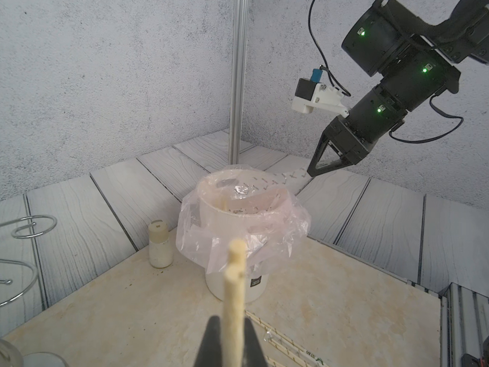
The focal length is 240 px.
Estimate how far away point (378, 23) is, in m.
0.295
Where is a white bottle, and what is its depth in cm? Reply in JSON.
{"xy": [160, 245], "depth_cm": 61.1}
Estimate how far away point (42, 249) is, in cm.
50.4
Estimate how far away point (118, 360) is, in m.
0.450
